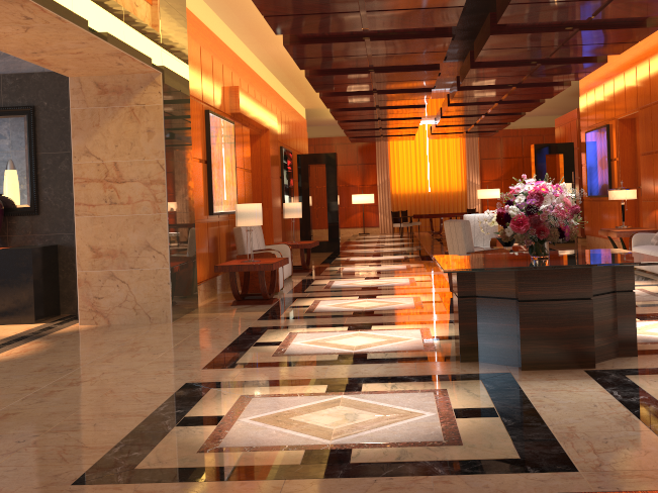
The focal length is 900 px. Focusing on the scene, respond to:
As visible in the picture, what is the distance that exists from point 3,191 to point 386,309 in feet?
16.1

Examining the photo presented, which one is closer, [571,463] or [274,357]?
[571,463]

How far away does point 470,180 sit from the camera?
33457 millimetres

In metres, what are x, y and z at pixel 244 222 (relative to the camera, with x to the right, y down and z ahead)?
(-1.05, -0.30, 11.17)

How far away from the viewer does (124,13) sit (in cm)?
843

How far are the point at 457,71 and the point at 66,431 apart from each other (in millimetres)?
16727

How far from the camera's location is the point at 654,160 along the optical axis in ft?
48.4

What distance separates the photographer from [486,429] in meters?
4.78

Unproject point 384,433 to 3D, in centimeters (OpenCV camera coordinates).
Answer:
(30, 99, 480)

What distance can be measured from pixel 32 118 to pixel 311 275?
19.8 ft

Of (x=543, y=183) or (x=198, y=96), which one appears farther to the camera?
(x=198, y=96)

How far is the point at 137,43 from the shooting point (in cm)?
884

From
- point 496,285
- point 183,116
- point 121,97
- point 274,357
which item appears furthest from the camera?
point 183,116

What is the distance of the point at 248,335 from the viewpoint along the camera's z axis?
8.63m

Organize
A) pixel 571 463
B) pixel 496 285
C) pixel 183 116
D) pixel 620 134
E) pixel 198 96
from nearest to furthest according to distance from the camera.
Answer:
pixel 571 463 < pixel 496 285 < pixel 183 116 < pixel 198 96 < pixel 620 134

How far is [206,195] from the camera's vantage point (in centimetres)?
1219

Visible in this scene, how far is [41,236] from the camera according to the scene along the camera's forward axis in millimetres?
11027

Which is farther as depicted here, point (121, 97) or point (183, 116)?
point (183, 116)

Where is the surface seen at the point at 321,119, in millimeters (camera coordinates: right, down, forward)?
(-247, -4465, 31339)

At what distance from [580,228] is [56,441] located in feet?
68.5

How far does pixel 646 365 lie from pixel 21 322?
22.8 feet

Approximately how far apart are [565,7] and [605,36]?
2.21 metres

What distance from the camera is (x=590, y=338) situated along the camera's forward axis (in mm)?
6279
